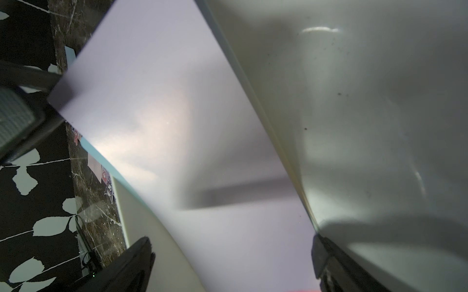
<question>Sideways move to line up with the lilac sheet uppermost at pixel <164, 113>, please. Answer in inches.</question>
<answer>1.4 in left</answer>
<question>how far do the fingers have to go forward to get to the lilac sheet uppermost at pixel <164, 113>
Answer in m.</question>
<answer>approximately 0.022 m</answer>
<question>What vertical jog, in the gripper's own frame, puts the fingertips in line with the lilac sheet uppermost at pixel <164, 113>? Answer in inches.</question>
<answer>2.6 in up</answer>
